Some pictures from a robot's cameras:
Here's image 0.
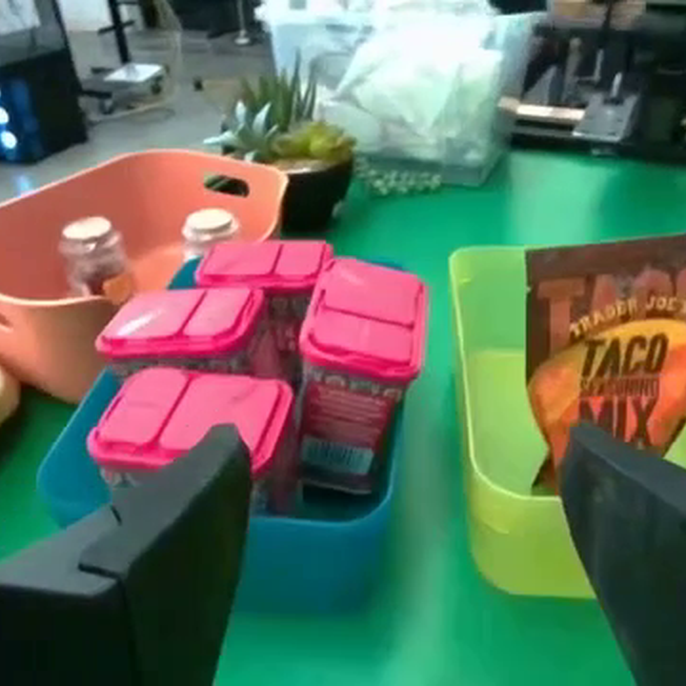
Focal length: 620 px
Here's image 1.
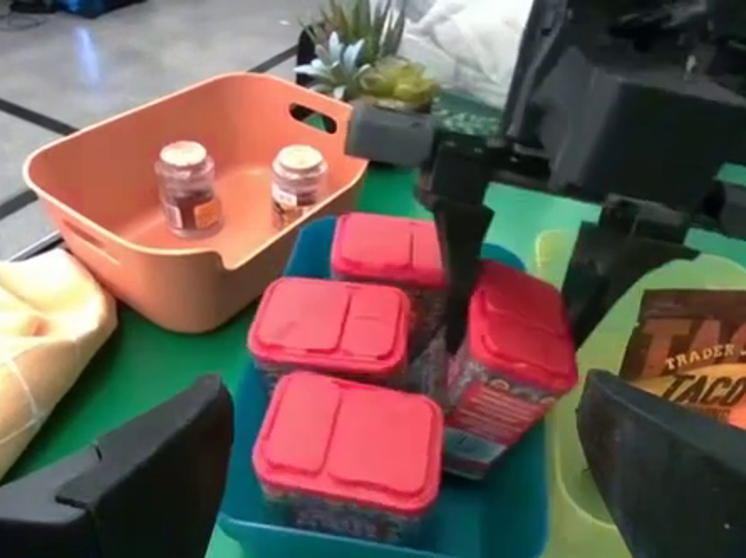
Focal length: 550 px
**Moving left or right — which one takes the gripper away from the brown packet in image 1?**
left

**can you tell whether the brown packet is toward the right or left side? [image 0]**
right

